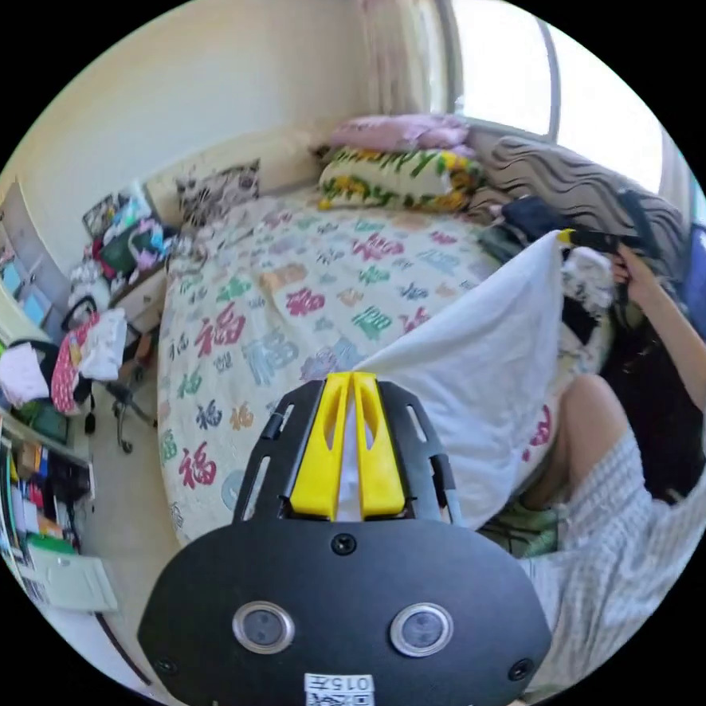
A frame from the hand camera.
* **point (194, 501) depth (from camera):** 41.4 cm
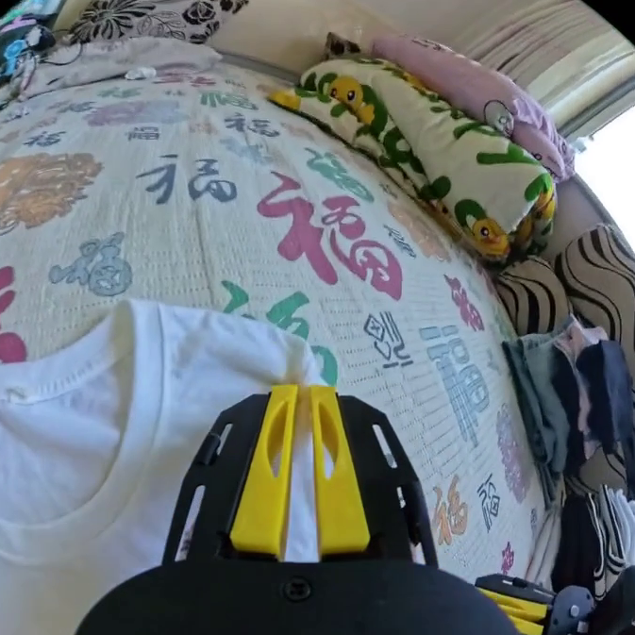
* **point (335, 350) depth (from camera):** 25.9 cm
